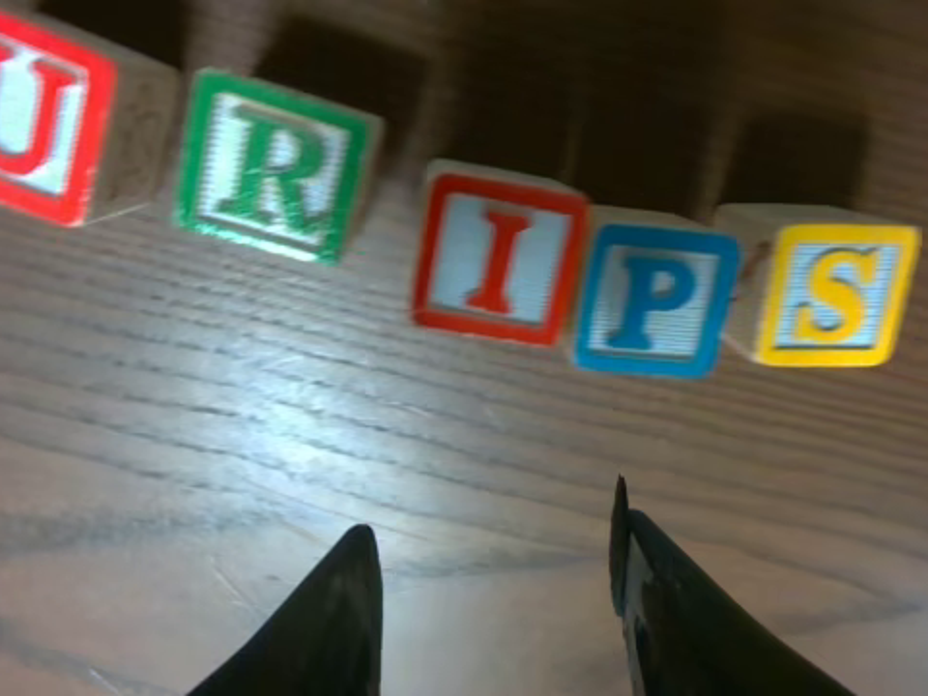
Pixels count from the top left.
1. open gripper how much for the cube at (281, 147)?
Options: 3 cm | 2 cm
3 cm
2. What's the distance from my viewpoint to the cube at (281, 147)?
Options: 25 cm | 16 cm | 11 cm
11 cm
